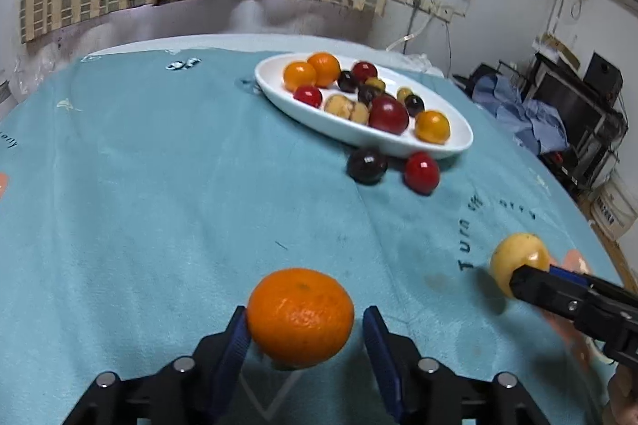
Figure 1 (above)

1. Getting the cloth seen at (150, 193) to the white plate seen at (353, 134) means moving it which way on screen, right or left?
right
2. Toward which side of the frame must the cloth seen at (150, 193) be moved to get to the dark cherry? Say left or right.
right
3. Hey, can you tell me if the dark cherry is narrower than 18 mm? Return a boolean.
false
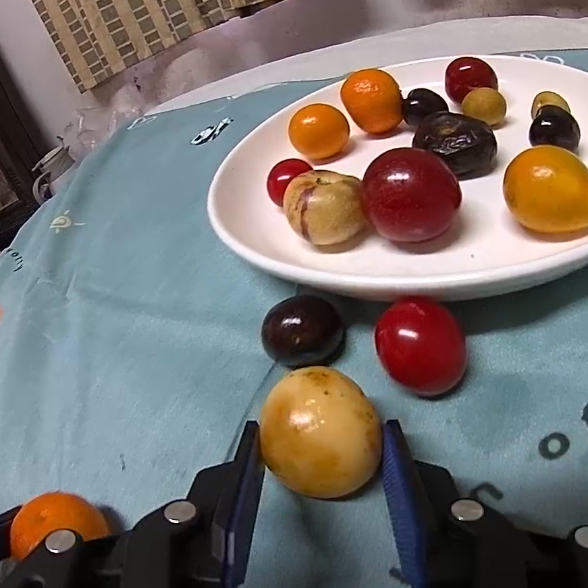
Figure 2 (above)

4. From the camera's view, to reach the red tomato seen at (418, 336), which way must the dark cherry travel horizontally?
right
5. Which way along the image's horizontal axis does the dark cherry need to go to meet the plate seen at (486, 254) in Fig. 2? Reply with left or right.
right
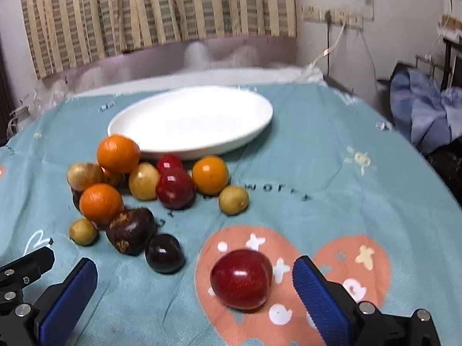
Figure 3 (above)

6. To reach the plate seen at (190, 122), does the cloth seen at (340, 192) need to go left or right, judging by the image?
left
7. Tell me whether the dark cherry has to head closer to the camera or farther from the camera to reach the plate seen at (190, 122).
farther
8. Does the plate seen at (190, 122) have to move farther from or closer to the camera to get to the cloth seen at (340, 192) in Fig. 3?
closer
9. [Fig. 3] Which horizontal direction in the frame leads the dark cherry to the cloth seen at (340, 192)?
right
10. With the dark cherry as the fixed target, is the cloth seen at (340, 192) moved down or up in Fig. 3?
down
